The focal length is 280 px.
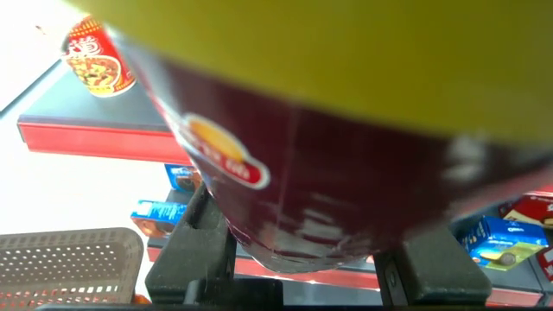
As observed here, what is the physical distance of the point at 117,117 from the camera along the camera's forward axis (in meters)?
0.358

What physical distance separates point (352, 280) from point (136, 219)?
49.8 cm

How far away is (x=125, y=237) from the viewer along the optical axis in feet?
1.006

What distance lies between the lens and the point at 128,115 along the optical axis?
35.8cm

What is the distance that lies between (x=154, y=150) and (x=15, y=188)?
1312mm

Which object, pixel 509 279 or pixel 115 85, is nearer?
pixel 115 85

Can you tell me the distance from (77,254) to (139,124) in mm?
159

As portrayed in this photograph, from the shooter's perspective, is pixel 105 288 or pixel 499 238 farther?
pixel 499 238

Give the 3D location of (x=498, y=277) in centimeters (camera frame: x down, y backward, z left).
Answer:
(25.1, -61.5, -47.7)

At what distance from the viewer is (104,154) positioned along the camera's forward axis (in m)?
0.368

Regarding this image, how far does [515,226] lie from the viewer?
0.542 meters

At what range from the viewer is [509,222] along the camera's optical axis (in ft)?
1.796

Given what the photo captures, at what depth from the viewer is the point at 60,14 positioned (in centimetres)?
30.1

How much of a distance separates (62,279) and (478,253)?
714 mm

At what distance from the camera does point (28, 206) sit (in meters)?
1.201

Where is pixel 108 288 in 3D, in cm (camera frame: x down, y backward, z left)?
(15.5, -34.7, 20.3)

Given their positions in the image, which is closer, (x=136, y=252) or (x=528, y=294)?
(x=136, y=252)
